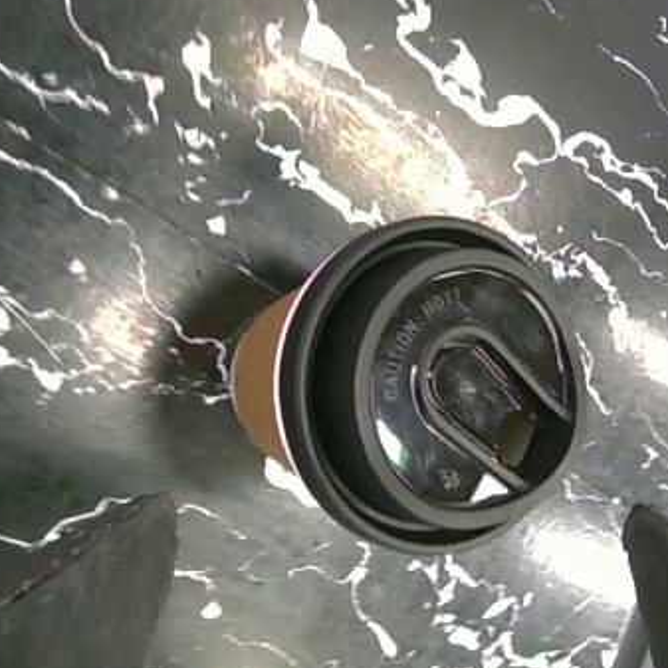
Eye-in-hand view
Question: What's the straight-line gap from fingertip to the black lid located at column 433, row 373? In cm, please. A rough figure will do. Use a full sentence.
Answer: The black lid located at column 433, row 373 is located 5 cm from the end effector's fingertips.

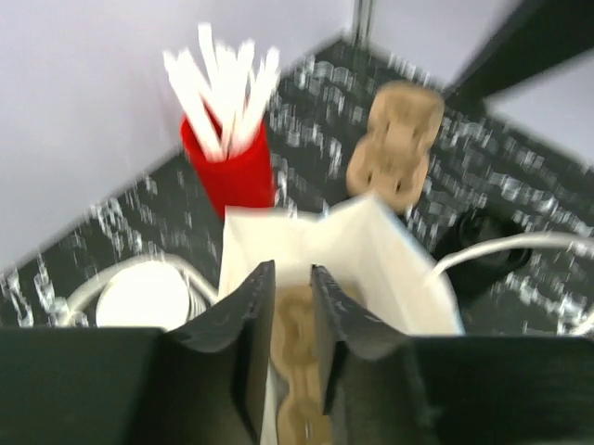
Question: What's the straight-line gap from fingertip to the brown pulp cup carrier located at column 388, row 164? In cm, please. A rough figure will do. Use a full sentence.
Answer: The brown pulp cup carrier located at column 388, row 164 is located 44 cm from the end effector's fingertips.

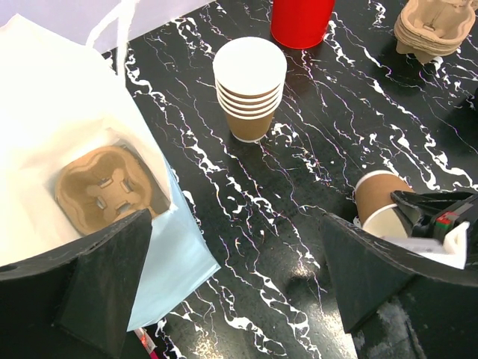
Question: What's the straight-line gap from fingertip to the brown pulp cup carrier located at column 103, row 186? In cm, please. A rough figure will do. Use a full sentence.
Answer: The brown pulp cup carrier located at column 103, row 186 is located 32 cm from the end effector's fingertips.

